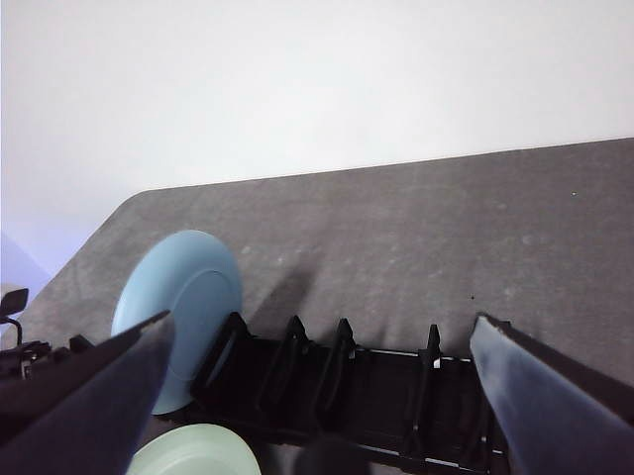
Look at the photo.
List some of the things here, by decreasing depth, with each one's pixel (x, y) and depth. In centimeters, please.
light green plate: [201, 448]; 49.7 cm
blue plate: [190, 274]; 44.9 cm
black dish rack: [423, 411]; 40.1 cm

